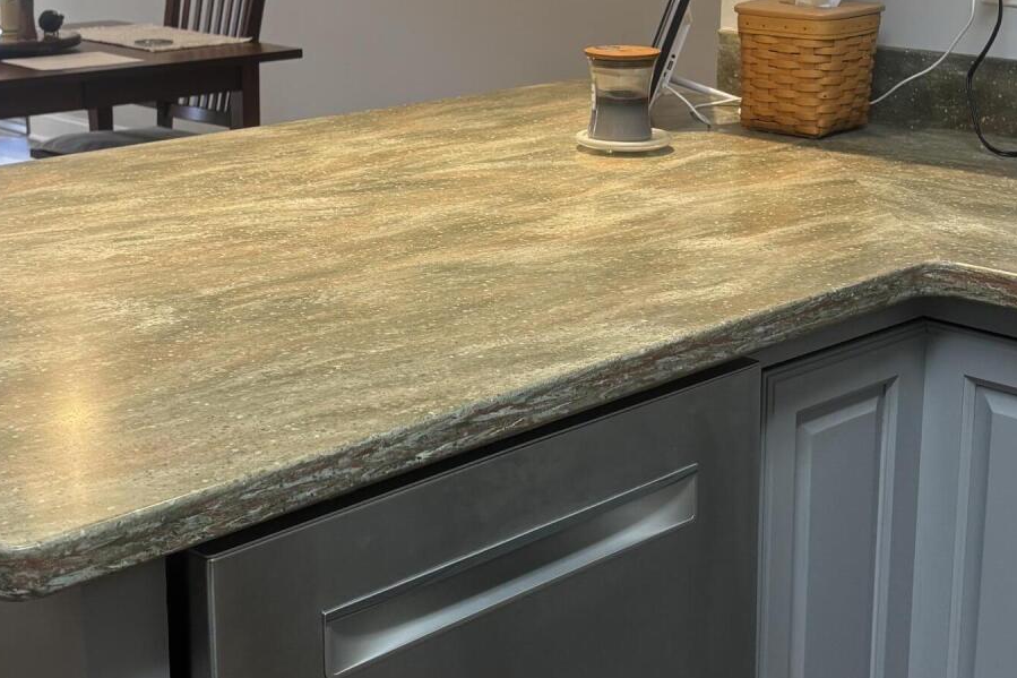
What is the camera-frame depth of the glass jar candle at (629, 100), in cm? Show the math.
Edge pixels: (623, 44), (623, 156)
Actual size parallel to the image plane ≈ 14.8 cm
Size in the image = 156 − 44 = 112 px
Focal length ≈ 1700 px
Depth = focal length × actual size / size in the image = 1700 × 14.8 / 112 = 224.6 cm
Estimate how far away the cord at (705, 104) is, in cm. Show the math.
Edge pixels: (663, 92), (739, 115)
Actual size parallel to the image plane ≈ 11.6 cm
Size in the image = √((739 − 663)² + (115 − 92)²) = 79 px
Depth = focal length × actual size / size in the image = 1700 × 11.6 / 79 = 249.6 cm
